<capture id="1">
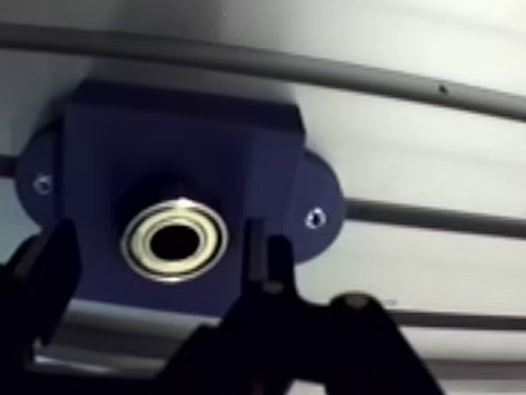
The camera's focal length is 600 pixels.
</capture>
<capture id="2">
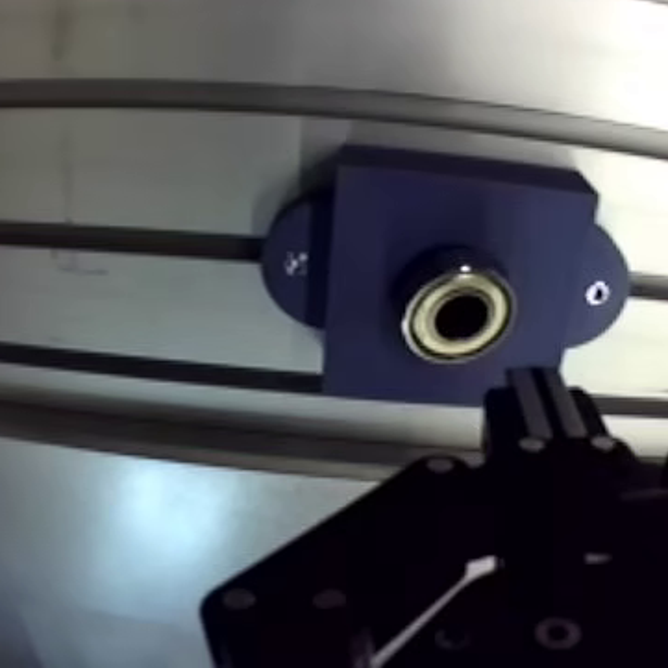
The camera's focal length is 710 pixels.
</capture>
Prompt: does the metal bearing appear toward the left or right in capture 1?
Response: left

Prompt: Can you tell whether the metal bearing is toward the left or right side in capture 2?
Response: right

